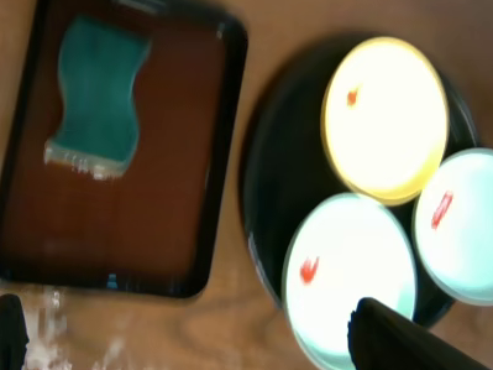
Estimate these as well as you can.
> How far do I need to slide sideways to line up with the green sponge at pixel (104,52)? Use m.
0.071 m to the left
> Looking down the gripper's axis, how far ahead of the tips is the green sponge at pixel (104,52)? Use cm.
Roughly 28.0 cm
